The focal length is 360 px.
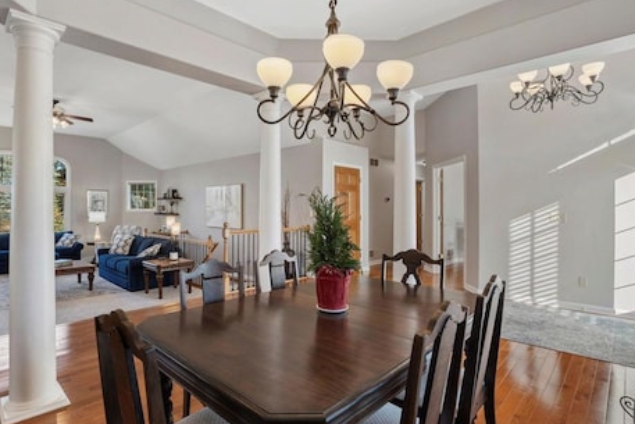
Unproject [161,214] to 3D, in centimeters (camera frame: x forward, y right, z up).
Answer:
(991, -435, -6)

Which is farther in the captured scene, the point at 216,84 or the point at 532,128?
the point at 532,128

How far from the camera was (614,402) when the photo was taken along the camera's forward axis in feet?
8.50

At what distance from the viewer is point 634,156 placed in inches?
167

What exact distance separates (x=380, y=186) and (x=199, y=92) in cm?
415

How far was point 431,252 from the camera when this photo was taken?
6.89m

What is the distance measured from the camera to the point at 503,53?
2961 mm

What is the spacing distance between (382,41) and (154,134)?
627cm

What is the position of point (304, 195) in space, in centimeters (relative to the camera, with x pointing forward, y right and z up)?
(651, -24, 31)

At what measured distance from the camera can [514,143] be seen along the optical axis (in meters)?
5.01

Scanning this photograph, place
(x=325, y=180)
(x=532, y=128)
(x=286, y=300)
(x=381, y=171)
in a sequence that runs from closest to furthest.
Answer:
(x=286, y=300)
(x=532, y=128)
(x=325, y=180)
(x=381, y=171)

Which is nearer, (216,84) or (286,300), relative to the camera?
(286,300)

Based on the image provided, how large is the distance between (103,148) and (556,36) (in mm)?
9991

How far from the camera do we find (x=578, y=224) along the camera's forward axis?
457 centimetres

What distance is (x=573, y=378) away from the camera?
2916mm

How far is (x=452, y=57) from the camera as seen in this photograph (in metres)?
3.25

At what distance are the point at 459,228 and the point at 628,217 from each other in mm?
4205

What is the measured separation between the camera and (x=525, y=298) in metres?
4.97

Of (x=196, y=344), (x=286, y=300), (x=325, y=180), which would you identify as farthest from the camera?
(x=325, y=180)

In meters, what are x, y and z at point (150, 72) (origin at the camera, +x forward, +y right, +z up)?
(4.85, -2.32, 1.93)

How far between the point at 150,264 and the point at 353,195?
3808 mm

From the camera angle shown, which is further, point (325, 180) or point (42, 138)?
point (325, 180)

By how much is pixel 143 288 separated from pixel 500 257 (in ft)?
18.6
